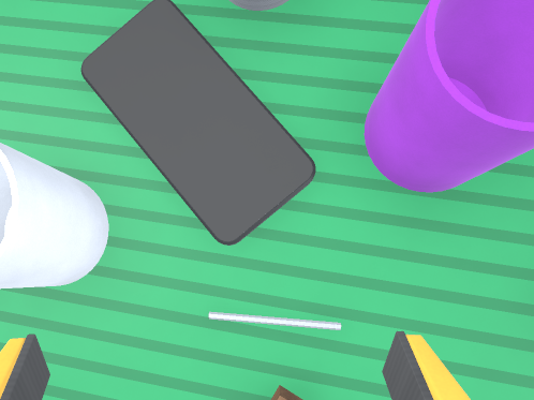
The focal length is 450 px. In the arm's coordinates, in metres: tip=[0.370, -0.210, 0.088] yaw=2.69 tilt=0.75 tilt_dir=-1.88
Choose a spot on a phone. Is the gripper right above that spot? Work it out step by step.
Phone: at (197, 121)
Going straight down, the gripper lands at: (250, 309)
Gap right in the image ≈ -0.031 m
Gap up in the image ≈ 0.114 m
Image right, in the arm's axes = (cos(yaw), sin(yaw)) = (cos(2.69), sin(2.69)) = (-0.900, 0.436)
Image up, in the arm's axes = (-sin(yaw), cos(yaw)) = (-0.436, -0.900)
Move = gap right × image right + gap up × image up = -0.031 × (-0.900, 0.436) + 0.114 × (-0.436, -0.900) = (-0.022, -0.116) m
Target = tip + move = (0.370, -0.210) + (-0.022, -0.116) = (0.348, -0.326) m
Distance to move = √((-0.022)² + (-0.116)²) = 0.118 m
Lined up (within 0.02 m)? 0.118 ≥ 0.02, so no
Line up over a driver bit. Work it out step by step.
Driver bit: at (275, 321)
Going straight down, the gripper lands at: (250, 309)
Gap right in the image ≈ 0.014 m
Gap up in the image ≈ -0.006 m
Image right, in the arm's axes = (cos(yaw), sin(yaw)) = (cos(2.69), sin(2.69)) = (-0.900, 0.436)
Image up, in the arm's axes = (-sin(yaw), cos(yaw)) = (-0.436, -0.900)
Move = gap right × image right + gap up × image up = 0.014 × (-0.900, 0.436) + (-0.006) × (-0.436, -0.900) = (-0.010, 0.012) m
Target = tip + move = (0.370, -0.210) + (-0.010, 0.012) = (0.360, -0.198) m
Distance to move = √((-0.010)² + 0.012²) = 0.016 m
Lined up before moving (within 0.02 m)? 0.016 < 0.02, so yes
